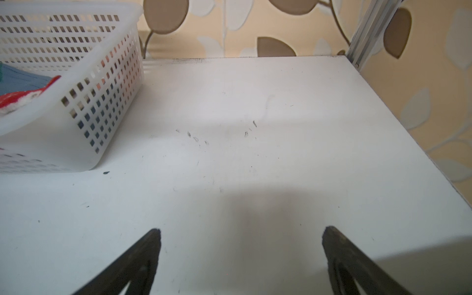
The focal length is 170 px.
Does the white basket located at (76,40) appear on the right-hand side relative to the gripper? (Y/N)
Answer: N.
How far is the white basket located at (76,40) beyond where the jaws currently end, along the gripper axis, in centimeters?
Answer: 25.5
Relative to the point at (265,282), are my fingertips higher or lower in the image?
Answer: Higher.
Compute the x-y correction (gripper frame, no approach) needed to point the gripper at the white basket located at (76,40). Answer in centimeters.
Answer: 27.1 to the left, 11.2 up
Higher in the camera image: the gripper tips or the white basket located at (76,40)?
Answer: The white basket located at (76,40).
